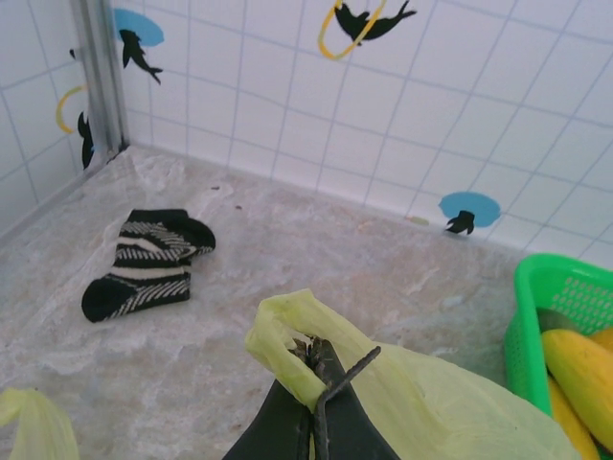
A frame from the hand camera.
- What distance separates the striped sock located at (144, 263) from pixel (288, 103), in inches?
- It's about 11.4 inches.
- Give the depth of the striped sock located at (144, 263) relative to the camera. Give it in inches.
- 15.7 inches from the camera.
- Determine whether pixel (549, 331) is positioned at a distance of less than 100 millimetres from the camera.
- No
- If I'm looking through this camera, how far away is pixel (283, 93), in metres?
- Somewhere near 0.520 metres.
